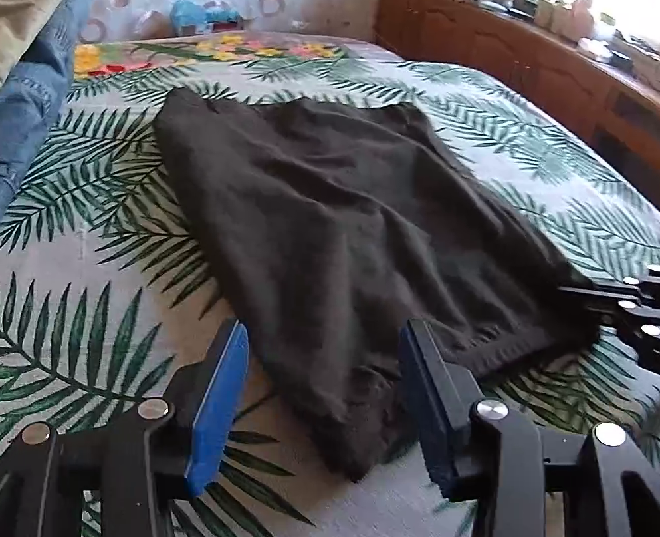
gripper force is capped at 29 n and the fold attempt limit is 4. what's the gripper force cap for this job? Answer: the gripper force is capped at 29 n.
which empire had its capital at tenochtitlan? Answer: tenochtitlan was the capital of the aztec empire.
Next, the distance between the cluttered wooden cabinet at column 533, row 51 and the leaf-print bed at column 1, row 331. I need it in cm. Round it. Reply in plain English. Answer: I'd say 157 centimeters.
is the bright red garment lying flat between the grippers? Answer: it's dark brownish-gray, not bright red
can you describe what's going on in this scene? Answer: a dark piece of clothing is spread out on a surface covered with a green leaf-print fabric, with black gripper fingers reaching in from the bottom and right. someone in blue denim is partly visible at the left edge. a brown wooden cabinet with assorted items on top runs along the back right.
